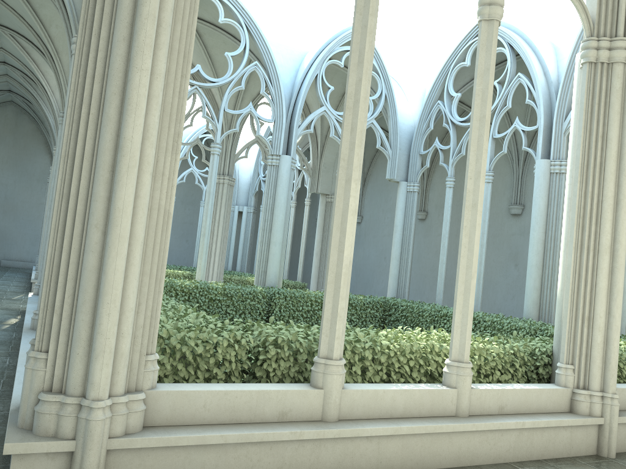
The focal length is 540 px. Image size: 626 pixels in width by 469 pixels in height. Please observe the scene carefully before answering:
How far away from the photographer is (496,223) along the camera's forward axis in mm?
17460

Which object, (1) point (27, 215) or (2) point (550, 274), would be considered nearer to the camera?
(2) point (550, 274)

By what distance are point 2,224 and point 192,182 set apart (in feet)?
30.7

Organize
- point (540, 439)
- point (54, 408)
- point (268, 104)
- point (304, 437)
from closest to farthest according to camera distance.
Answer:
point (54, 408)
point (304, 437)
point (540, 439)
point (268, 104)

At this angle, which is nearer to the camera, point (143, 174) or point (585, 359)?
point (143, 174)

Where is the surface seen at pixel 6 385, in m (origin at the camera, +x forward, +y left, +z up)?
(5.31, 3.00, -1.48)

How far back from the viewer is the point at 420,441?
4191mm

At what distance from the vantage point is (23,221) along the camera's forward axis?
2587 centimetres

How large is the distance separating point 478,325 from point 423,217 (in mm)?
10601

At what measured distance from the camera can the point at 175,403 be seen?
3.50m

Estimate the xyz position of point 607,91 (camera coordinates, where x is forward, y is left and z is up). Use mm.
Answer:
(5407, -2936, 1430)

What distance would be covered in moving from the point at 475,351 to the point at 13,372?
4844mm

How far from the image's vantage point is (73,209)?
10.6 ft

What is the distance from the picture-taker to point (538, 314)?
10419mm

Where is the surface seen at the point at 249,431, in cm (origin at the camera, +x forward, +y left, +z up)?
(355, 42, -129)

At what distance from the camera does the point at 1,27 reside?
53.6 feet

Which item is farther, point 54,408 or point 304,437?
point 304,437

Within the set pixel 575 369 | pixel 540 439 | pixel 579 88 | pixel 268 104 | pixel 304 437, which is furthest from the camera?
pixel 268 104

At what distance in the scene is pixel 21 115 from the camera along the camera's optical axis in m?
25.9

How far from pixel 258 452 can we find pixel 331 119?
11033 millimetres

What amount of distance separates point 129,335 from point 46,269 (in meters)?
0.63

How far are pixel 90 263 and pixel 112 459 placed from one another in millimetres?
1158

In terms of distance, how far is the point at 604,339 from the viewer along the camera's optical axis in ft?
17.2
